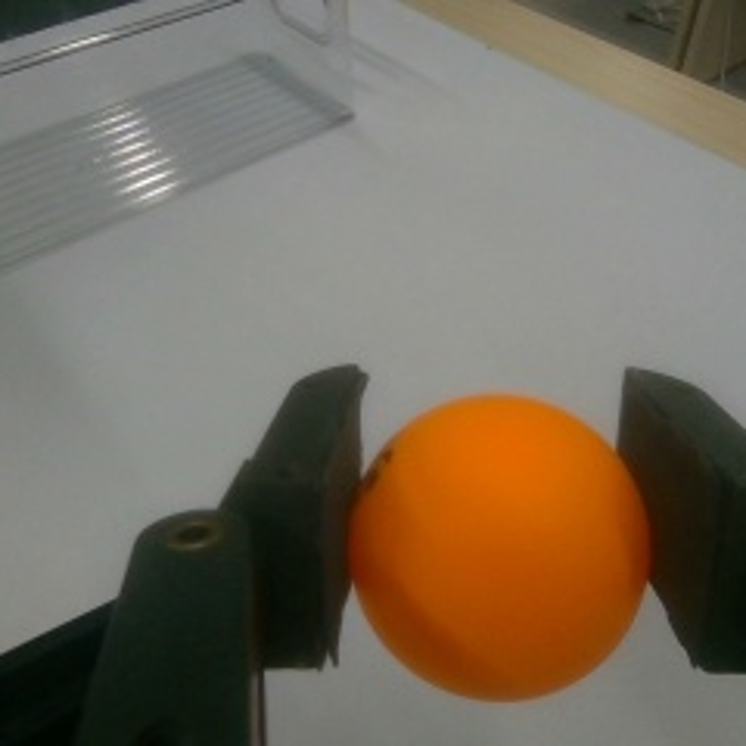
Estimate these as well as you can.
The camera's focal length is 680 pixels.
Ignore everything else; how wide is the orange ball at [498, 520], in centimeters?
3.5 cm
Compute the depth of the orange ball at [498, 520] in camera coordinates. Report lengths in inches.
3.0 in
